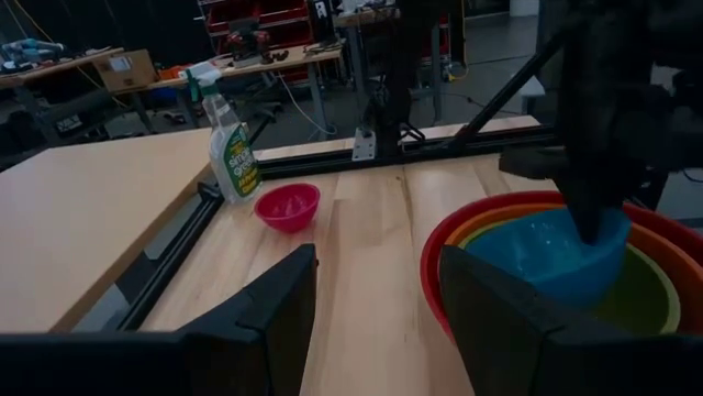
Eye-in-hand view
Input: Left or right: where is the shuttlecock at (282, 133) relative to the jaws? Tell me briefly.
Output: This image doesn't seem to have a shuttlecock in it.
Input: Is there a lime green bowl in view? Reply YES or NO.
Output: YES
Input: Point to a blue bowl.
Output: (538, 259)
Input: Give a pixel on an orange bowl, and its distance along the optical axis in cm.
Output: (670, 248), 32.0 cm
